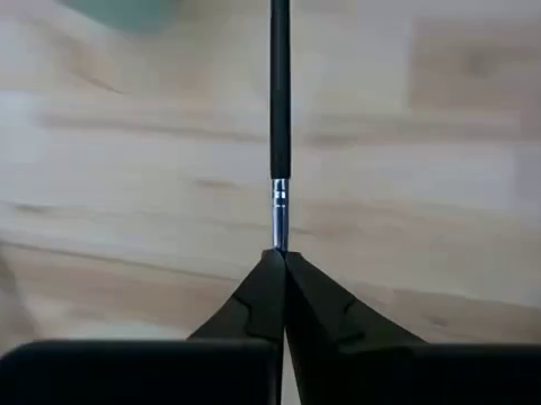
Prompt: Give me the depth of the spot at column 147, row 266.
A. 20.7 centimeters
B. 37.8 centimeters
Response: A.

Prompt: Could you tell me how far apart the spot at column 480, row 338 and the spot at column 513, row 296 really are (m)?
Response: 0.025 meters

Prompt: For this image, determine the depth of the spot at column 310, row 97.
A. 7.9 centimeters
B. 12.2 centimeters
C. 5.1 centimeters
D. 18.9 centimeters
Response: D.

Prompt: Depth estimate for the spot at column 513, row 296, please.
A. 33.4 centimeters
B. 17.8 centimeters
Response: B.

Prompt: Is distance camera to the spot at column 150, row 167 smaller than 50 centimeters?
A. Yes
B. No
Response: A.

